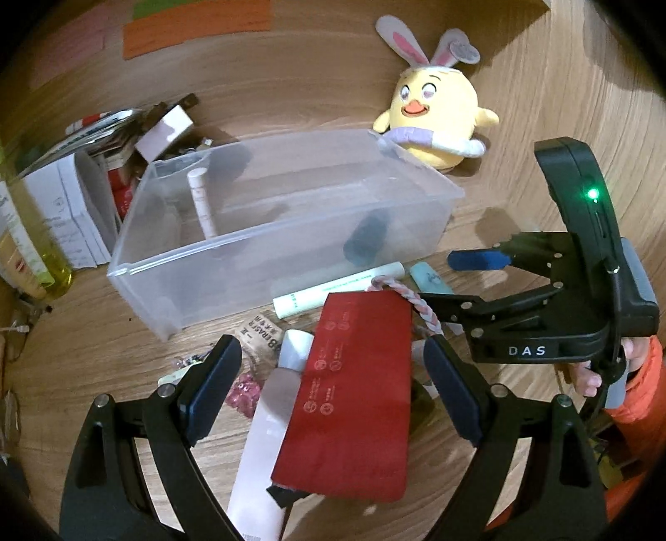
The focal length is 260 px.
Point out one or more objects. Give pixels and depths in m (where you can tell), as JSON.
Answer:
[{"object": "white tube", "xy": [271, 416], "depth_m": 0.119}, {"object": "red pouch", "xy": [354, 395], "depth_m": 0.108}, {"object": "clear plastic bin", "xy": [250, 233]}]

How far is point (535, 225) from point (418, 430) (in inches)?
13.95

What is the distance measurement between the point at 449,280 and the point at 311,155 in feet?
0.671

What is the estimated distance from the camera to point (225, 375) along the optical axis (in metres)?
0.088

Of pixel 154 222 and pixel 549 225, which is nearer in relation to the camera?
pixel 154 222

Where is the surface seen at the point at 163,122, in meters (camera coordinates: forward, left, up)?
(0.213, 0.198, 0.171)

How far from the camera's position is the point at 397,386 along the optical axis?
10.8 cm

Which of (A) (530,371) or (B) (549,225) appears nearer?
(A) (530,371)

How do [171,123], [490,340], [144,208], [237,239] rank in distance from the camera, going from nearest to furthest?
1. [490,340]
2. [237,239]
3. [144,208]
4. [171,123]

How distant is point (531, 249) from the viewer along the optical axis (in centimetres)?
15.3

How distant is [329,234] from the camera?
0.538 feet

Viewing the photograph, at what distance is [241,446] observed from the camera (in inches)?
4.66

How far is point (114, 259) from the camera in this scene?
10.8 cm

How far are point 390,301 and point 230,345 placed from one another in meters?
0.097

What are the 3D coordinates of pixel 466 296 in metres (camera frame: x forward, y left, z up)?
(0.144, -0.083, -0.018)

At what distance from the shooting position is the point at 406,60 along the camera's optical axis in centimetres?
31.6

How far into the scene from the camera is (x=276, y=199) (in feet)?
0.951

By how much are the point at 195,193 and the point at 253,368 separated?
0.131 m
